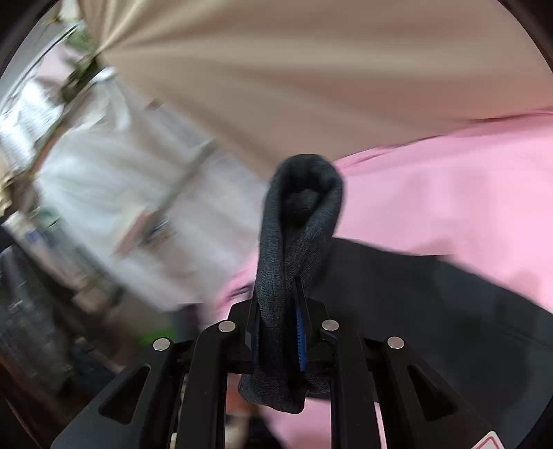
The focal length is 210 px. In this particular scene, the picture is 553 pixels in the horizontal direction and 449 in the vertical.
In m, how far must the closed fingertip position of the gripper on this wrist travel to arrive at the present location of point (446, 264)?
0.242

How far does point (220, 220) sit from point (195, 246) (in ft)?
0.624

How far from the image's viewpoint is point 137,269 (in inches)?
38.18

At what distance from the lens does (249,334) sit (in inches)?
2.91

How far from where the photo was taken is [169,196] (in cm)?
90.4

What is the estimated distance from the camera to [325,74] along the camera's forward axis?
306mm

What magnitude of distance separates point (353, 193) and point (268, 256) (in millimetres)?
544

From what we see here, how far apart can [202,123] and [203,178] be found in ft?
0.882

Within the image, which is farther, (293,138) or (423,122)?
(293,138)

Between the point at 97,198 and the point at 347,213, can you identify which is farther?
the point at 97,198

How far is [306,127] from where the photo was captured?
52.5 cm

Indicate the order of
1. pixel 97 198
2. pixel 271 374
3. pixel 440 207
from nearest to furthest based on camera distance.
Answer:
pixel 271 374 < pixel 440 207 < pixel 97 198

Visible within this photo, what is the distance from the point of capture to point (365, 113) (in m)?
0.370

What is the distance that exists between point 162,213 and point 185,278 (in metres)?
0.358

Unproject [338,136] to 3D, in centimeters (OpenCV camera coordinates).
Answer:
(16.5, -23.9, 51.0)

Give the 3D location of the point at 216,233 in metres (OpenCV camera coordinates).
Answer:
(-0.274, 0.030, 0.973)

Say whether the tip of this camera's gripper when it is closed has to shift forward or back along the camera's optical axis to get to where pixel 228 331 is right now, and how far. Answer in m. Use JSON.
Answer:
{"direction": "back", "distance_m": 0.057}

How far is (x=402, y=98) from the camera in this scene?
272mm

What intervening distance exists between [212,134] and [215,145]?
0.101 meters

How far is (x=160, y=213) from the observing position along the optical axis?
0.920 m

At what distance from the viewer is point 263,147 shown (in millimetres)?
718

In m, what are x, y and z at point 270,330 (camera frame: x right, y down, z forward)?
(-0.002, 0.047, 0.089)

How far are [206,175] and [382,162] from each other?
2.325 feet

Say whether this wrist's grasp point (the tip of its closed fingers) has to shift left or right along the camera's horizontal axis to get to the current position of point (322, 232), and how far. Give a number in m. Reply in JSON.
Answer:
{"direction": "right", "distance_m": 0.026}

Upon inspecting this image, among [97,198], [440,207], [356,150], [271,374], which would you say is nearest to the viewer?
[271,374]

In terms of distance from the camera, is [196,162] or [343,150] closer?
[343,150]

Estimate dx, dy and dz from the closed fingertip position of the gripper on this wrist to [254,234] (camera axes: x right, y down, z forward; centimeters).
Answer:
(-9.8, -0.4, 84.1)
